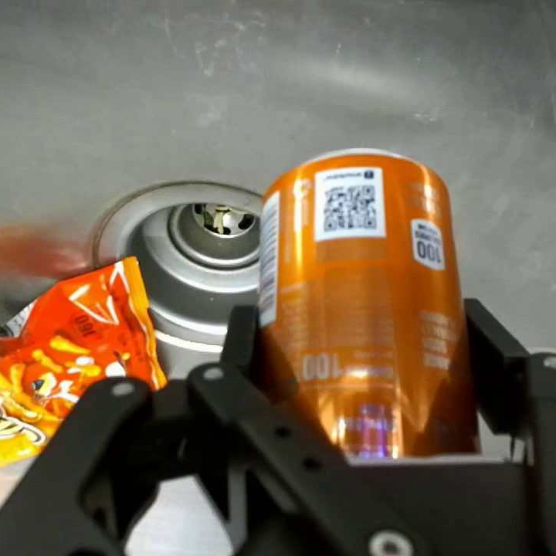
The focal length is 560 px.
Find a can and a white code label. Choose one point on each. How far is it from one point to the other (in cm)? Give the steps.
Can: pixel (369, 286), depth ≈ 13.4 cm
White code label: pixel (350, 205), depth ≈ 14.5 cm
Offset in the image plane ≈ 2.1 cm
Depth offset = 14.5 - 13.4 = 1.1 cm
Total distance = √(offset in the image plane² + depth offset²) = √(2.1² + 1.1²) = 2.4 cm
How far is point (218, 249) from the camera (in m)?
0.32
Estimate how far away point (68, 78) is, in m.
0.20
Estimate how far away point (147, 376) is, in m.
0.31
